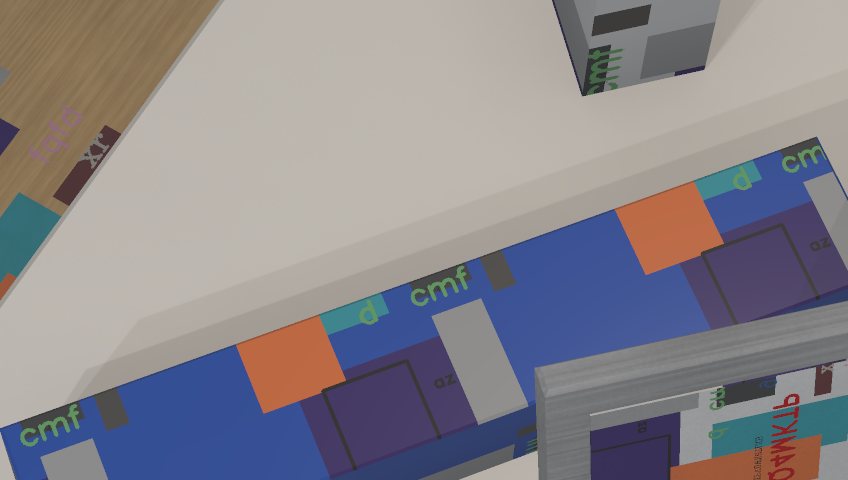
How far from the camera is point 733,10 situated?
81.3cm

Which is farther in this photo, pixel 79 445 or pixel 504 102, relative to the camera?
pixel 504 102

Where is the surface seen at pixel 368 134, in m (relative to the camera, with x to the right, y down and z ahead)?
(-0.015, -0.029, 0.794)

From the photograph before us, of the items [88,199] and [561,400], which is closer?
[561,400]

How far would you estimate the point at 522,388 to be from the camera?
28.43 inches

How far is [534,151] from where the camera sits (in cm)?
79.3

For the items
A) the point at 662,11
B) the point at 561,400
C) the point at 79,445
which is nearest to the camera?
the point at 561,400

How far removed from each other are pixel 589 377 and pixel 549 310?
6.84 inches

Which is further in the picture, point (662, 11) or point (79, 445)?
point (662, 11)

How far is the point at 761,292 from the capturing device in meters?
0.735

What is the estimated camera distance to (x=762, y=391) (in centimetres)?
57.0

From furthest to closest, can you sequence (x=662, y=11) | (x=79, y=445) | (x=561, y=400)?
(x=662, y=11), (x=79, y=445), (x=561, y=400)

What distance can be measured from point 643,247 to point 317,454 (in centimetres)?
10.2

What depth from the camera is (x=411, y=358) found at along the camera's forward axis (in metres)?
0.725

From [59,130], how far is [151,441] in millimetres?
1160

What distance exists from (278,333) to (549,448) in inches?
6.76

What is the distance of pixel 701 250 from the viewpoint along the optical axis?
73.9cm

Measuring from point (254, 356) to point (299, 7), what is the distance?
0.129 metres

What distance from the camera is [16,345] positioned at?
0.765 metres

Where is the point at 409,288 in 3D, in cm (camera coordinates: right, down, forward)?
(-0.4, 1.2, 73.3)

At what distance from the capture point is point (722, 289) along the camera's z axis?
2.411ft

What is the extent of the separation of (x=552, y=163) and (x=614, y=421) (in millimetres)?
233

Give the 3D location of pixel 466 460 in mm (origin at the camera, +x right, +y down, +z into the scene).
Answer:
(11, 57, 739)
